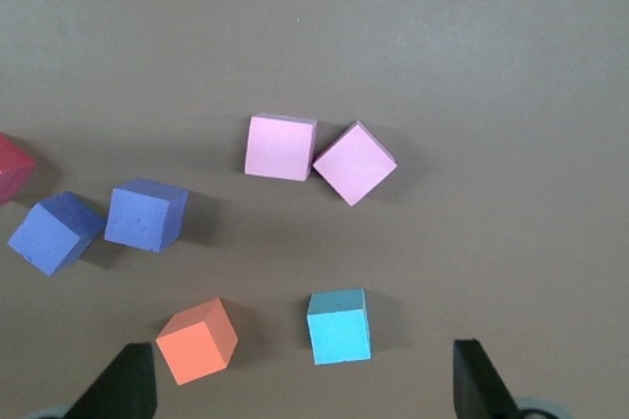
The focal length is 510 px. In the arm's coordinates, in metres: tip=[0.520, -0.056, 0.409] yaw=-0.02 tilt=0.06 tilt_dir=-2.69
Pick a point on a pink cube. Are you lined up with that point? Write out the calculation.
Pink cube: pixel (357, 161)
Going straight down, the gripper lands at: (343, 172)
Error right in the picture ≈ 0.014 m
Error up in the picture ≈ 0.010 m
Picture right, in the arm's axes = (cos(yaw), sin(yaw)) = (cos(-0.02), sin(-0.02)) = (1.000, -0.020)
Picture up, in the arm's axes = (-sin(yaw), cos(yaw)) = (0.020, 1.000)
Move = error right · picture right + error up · picture up = 0.014 · (1.000, -0.020) + 0.010 · (0.020, 1.000) = (0.014, 0.010) m
Goal = tip + move = (0.520, -0.056) + (0.014, 0.010) = (0.534, -0.046) m
Distance to move = √(0.014² + 0.010²) = 0.017 m
Lined up (within 0.02 m)? 0.017 < 0.02, so yes
